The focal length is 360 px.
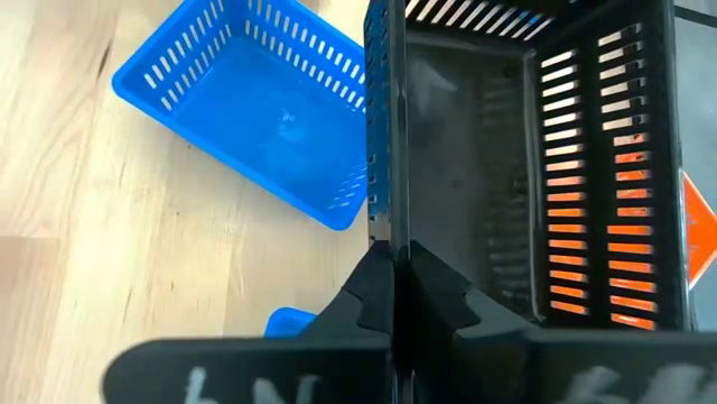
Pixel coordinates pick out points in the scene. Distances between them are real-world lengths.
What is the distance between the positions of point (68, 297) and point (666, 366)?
272 mm

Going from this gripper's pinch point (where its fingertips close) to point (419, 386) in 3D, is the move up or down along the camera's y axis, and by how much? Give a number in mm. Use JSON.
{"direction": "down", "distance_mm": 21}

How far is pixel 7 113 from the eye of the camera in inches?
8.74

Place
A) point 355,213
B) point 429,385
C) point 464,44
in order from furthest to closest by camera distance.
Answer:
point 355,213 → point 464,44 → point 429,385

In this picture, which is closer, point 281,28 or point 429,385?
point 429,385

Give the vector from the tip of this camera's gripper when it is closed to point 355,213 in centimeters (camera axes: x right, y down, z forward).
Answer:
(-1.2, -1.2, 10.1)

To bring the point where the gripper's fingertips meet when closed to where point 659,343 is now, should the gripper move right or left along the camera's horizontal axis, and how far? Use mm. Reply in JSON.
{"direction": "right", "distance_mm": 19}

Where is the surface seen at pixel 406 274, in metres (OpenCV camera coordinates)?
(0.012, 0.017, 0.087)

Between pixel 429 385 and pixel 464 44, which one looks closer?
pixel 429 385

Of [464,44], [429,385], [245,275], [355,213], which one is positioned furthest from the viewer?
[245,275]

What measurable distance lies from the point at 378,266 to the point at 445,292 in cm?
1.8

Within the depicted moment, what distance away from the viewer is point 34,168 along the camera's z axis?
220 mm

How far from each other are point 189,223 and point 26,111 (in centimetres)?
12.1

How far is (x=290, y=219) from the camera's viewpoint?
257 mm

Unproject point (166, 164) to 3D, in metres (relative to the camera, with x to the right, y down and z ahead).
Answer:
(-0.129, -0.025, 0.241)

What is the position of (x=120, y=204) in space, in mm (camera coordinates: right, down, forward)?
(-152, 2, 229)

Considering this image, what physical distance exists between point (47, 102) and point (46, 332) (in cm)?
14.2

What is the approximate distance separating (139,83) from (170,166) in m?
0.06

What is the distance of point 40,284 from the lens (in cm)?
21.0

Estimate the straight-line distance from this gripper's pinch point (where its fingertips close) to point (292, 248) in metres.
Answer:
0.15

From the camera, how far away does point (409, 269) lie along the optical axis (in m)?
0.09

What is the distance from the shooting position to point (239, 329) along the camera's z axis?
233 millimetres

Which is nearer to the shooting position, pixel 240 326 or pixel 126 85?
pixel 126 85

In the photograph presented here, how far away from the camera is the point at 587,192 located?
6.45 inches

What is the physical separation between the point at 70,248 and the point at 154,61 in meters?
0.12

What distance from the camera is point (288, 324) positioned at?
0.637 feet

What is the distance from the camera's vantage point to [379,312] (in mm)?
65
